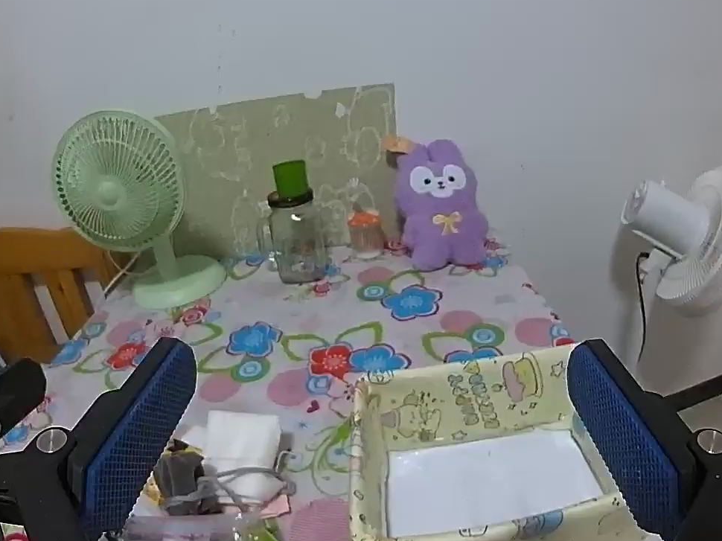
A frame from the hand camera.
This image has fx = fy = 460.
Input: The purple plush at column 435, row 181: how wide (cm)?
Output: 12.2 cm.
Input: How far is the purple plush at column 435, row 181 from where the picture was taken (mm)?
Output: 730 mm.
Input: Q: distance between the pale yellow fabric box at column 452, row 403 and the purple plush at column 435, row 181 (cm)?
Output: 44.1 cm.
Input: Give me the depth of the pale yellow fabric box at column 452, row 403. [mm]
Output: 339 mm.
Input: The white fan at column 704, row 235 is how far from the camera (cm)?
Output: 66.3 cm.
